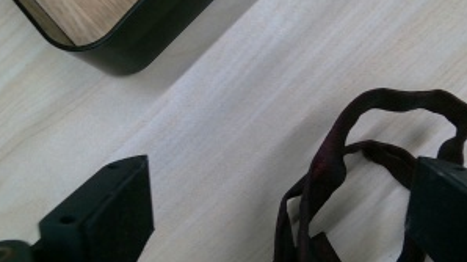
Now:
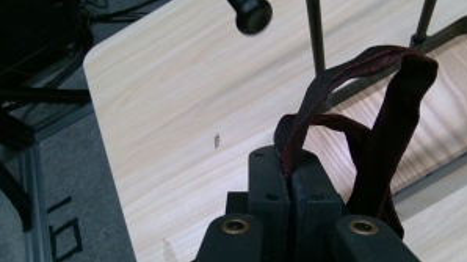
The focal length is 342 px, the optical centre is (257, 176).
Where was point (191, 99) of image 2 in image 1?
out of view
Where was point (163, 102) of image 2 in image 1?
out of view
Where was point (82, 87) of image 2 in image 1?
out of view
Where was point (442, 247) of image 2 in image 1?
[297, 55]
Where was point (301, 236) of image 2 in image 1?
on the gripper
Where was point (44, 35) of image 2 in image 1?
out of view
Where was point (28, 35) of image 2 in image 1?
out of view
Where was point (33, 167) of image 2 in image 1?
out of view
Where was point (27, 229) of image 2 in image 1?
out of view
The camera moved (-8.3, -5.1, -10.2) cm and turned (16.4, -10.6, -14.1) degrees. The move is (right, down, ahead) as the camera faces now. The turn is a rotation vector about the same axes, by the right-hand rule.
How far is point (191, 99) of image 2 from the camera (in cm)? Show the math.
In image 1: out of view, so can't triangulate
Estimated depth ≈ 35.3 cm
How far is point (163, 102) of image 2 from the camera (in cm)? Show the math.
In image 1: out of view, so can't triangulate
Estimated depth ≈ 36.2 cm
